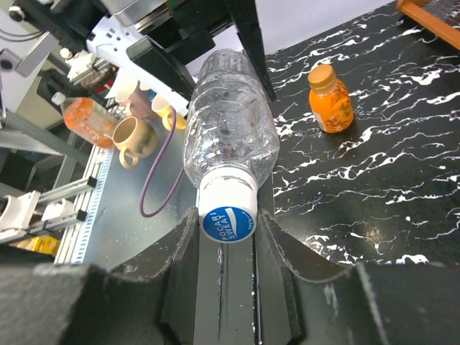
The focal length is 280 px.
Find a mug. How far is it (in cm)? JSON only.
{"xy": [134, 136], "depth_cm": 68.6}
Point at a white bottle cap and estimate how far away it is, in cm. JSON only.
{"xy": [227, 204], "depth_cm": 12.9}
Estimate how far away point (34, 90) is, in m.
2.817
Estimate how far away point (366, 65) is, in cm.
54.9
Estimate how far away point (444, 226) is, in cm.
36.5
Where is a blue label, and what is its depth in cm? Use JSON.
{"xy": [227, 224], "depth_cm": 13.5}
